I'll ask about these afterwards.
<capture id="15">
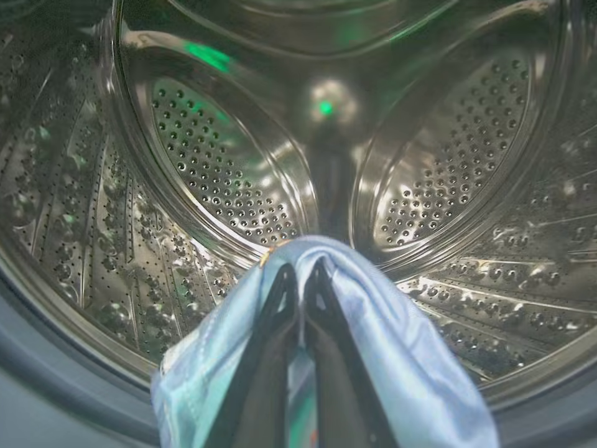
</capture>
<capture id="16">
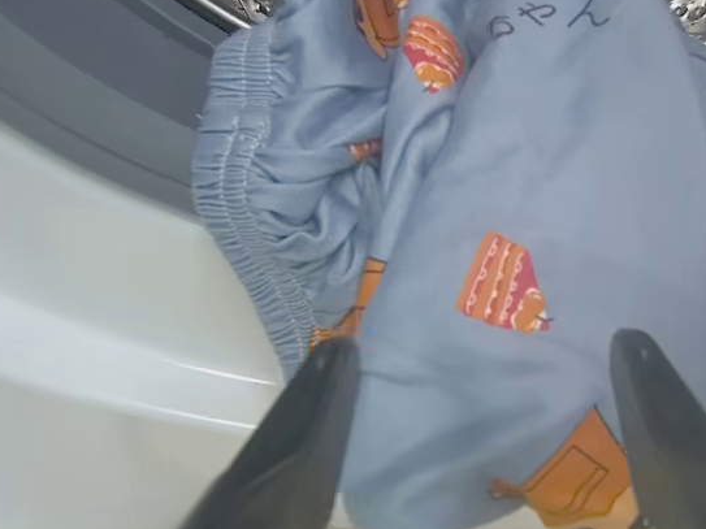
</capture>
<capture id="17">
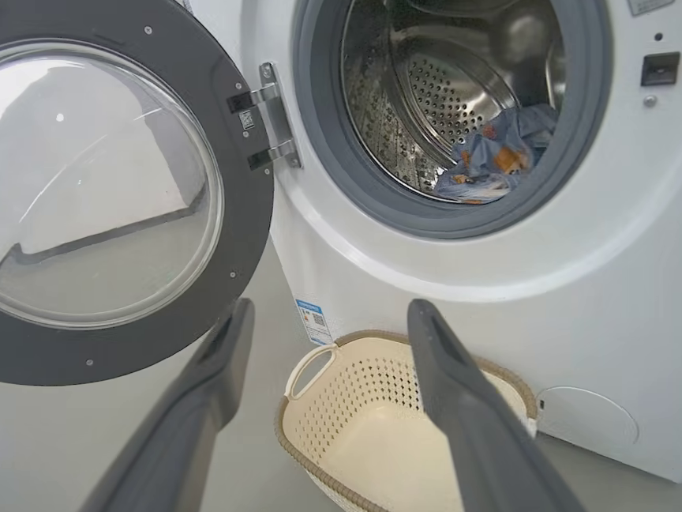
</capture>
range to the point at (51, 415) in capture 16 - 210 mm.
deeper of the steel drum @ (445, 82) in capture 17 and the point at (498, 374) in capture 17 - The steel drum @ (445, 82) in capture 17.
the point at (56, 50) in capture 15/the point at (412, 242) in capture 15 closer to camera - The point at (56, 50) in capture 15.
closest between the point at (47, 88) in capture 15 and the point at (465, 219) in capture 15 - The point at (47, 88) in capture 15.
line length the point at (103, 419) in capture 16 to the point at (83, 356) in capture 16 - 22 mm.
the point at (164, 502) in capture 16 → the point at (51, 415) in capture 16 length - 64 mm.
